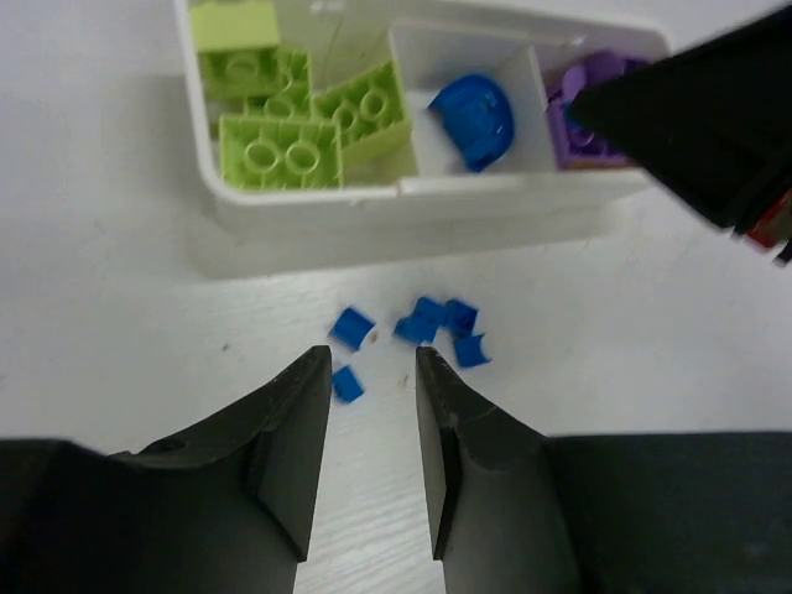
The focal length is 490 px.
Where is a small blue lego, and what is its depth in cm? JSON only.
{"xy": [460, 314], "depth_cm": 25.6}
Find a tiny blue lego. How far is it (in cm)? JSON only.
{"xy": [353, 324], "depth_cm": 23.5}
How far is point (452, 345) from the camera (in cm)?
26.0
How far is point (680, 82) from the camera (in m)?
0.160
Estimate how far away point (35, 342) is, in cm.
18.7
